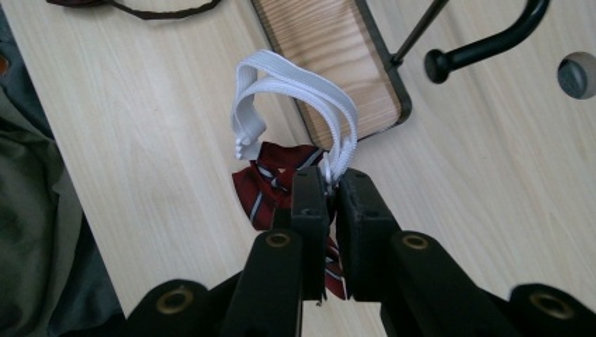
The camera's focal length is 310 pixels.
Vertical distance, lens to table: 30.3cm
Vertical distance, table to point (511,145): 0.0cm
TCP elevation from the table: 19.1cm
